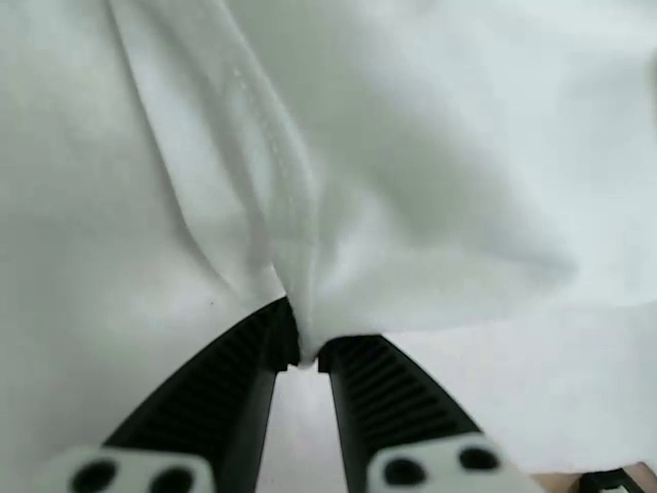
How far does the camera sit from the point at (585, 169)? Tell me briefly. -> Depth: 14.1 cm.
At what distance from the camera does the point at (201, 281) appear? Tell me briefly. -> The camera is 15.5 cm from the point at (201, 281).
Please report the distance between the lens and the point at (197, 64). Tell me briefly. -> It's roughly 13.0 cm from the lens.
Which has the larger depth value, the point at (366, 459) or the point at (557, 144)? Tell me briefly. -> The point at (557, 144) is further away.
